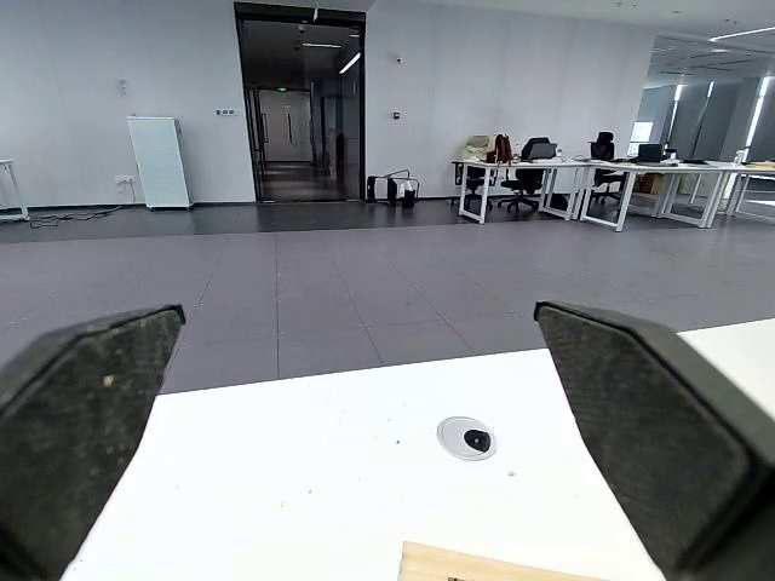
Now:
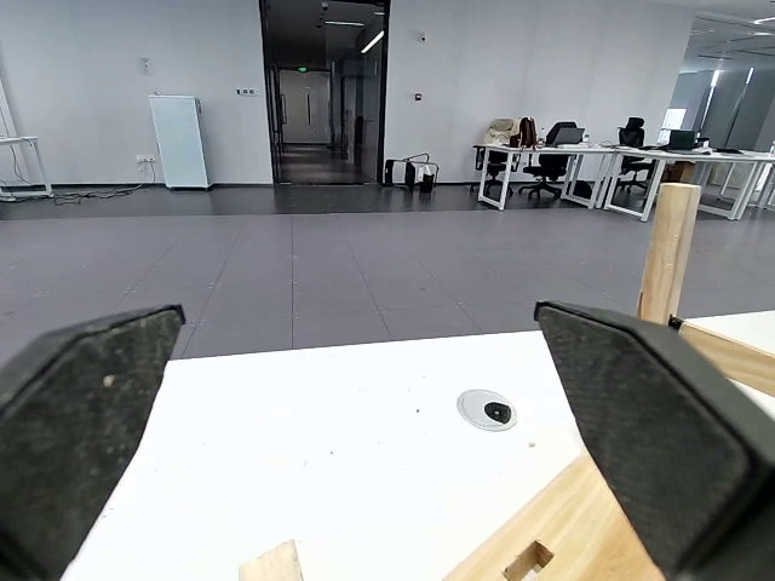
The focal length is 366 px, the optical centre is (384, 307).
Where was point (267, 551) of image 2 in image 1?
out of view
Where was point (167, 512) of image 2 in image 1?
[146, 563]
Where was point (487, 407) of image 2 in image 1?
[467, 435]
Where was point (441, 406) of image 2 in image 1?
[422, 435]
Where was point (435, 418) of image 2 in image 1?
[416, 448]
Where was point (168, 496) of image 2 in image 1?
[147, 546]
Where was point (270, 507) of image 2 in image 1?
[251, 554]
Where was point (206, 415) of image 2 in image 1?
[185, 457]
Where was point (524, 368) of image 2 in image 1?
[504, 392]
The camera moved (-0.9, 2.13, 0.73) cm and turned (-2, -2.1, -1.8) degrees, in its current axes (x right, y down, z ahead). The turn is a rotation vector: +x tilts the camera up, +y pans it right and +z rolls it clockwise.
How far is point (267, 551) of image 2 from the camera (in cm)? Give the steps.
In image 1: out of view, so can't triangulate
Depth ~ 25.4 cm
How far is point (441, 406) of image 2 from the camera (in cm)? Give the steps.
In image 1: (422, 435)
Lens distortion: small
Without the rotation = (422, 435) rotated by (2, 2.1, 1.8) degrees = (431, 423)
Parallax in y = 423 - 406 = 17 px
Pixels from centre = 423 - 307 = 116 px
Depth = (focal length * move down - pixels from centre * move ahead) / parallax = (366 * 2.13 - 116 * 0.73) / 17 = (779.58 - 84.68) / 17 = 694.9 / 17 = 40.9 cm
